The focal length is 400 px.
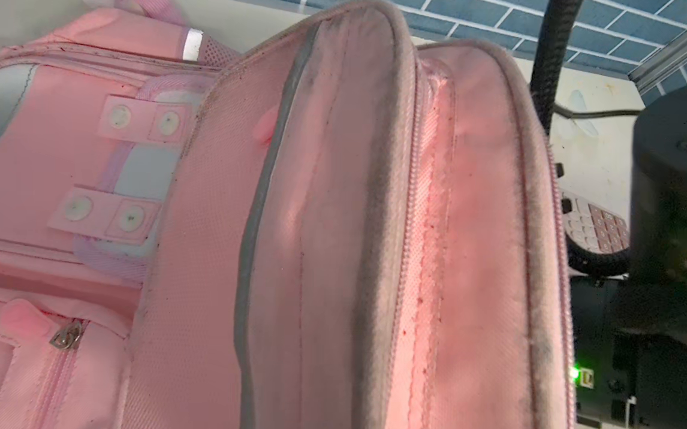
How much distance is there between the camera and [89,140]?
28.1 cm

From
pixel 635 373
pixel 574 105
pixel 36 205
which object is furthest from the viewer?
pixel 574 105

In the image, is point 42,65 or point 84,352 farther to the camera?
point 42,65

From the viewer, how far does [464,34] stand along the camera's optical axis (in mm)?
584

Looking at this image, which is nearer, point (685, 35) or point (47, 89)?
point (47, 89)

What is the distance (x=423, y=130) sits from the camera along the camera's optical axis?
0.371 feet

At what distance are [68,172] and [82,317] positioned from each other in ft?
0.30

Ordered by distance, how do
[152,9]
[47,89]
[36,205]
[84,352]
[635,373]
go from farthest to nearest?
[152,9] > [47,89] > [36,205] > [84,352] > [635,373]

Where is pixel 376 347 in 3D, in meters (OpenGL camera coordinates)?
(0.008, -0.028, -0.089)

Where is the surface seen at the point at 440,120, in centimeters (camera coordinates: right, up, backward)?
(2.9, 2.6, -12.0)

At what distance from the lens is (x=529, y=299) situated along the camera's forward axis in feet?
0.31

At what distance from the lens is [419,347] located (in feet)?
0.34

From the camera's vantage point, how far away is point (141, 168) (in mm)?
284

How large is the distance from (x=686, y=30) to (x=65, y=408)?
0.93 metres

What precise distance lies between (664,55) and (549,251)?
82.9 cm

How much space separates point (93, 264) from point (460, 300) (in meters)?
0.23

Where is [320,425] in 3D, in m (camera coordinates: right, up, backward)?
(-0.005, -0.050, -0.101)

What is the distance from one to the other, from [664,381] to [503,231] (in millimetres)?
91

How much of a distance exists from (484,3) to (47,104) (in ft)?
1.66

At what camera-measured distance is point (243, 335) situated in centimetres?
14.0

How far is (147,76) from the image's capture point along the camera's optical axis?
311 mm

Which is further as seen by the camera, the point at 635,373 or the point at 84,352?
the point at 84,352

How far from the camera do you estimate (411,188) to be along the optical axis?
0.333 feet
